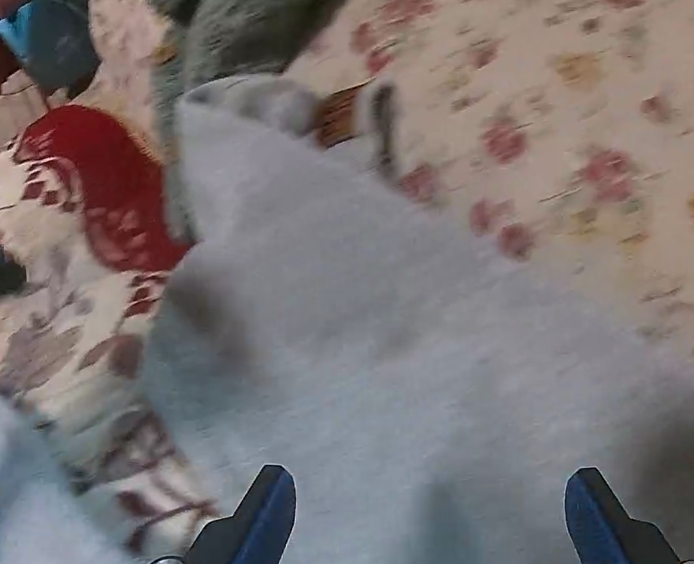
what is distance between pixel <42, 379> and pixel <354, 396>
In cm, please.
29.6cm.
depth from camera for pixel <354, 396>
In cm, please.
25.0cm.
Say whether pixel <42, 379> is located less than 25cm from the camera that shot this. Answer yes or no.
No.
For pixel <432, 71> and pixel <595, 105>, which is farther from the camera?
Pixel <432, 71>.
How far is pixel <595, 105> away from pixel <117, 401>, in cm?
35.2cm.
Please report the distance between the lens and pixel <117, 401>. In cm, please.
31.0cm.
Could you estimate how far pixel <432, 384> is from the camera, in cm?
24.1cm.
